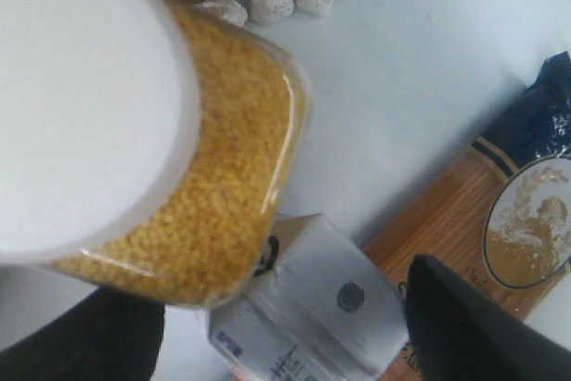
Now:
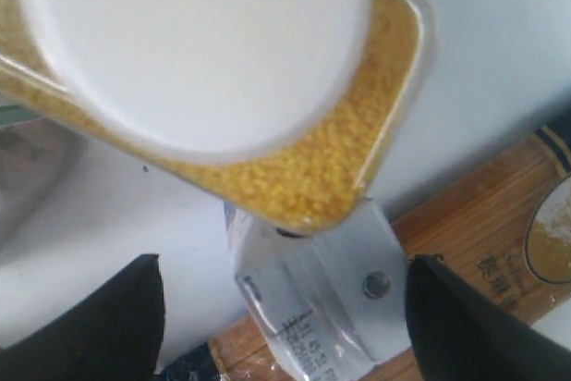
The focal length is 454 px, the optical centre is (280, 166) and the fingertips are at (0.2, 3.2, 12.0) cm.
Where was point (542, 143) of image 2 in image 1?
[481, 154]
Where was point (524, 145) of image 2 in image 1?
[464, 159]
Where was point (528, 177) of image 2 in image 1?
[473, 188]
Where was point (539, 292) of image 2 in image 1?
[509, 300]
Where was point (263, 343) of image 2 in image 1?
out of view
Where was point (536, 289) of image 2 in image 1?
[506, 298]
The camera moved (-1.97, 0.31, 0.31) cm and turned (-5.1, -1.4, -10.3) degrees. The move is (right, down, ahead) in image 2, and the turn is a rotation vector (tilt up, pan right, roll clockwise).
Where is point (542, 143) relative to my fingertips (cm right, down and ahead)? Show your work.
Same point in image 1: (481, 154)
Lens distortion: small
Without the rotation = (481, 154) rotated by (5.1, 1.4, 10.3) degrees = (497, 151)
Parallax in x = 497 - 542 = -45 px
Pixels from centre = 497 - 280 = 217 px
Depth = (focal length * move right - pixels from centre * move ahead) / parallax = (454 * (-1.97) - 217 * 0.31) / (-45) = (-894.38 - 67.27) / (-45) = -961.65 / (-45) = 21.4 cm
Right of the camera ≈ 12.2 cm
Down from the camera ≈ -1.0 cm
Offset = (right, down, depth) - fingertips = (12.2, -1.0, 21.4) - (0.2, 3.2, 12.0) = (12.0, -4.2, 9.4) cm
If I closed now, would that point be between the fingertips? no
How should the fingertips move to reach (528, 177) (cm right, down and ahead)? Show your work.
Same point in image 1: (473, 188)
Lens distortion: small
Without the rotation = (473, 188) rotated by (5.1, 1.4, 10.3) degrees = (482, 183)
Parallax in x = 482 - 528 = -46 px
Pixels from centre = 482 - 280 = 202 px
Depth = (focal length * move right - pixels from centre * move ahead) / parallax = (454 * (-1.97) - 202 * 0.31) / (-46) = (-894.38 - 62.62) / (-46) = -957 / (-46) = 20.8 cm
Right of the camera ≈ 11.2 cm
Down from the camera ≈ 0.5 cm
Offset = (right, down, depth) - fingertips = (11.2, 0.5, 20.8) - (0.2, 3.2, 12.0) = (11.0, -2.7, 8.8) cm
If I closed now, would that point be between the fingertips? no
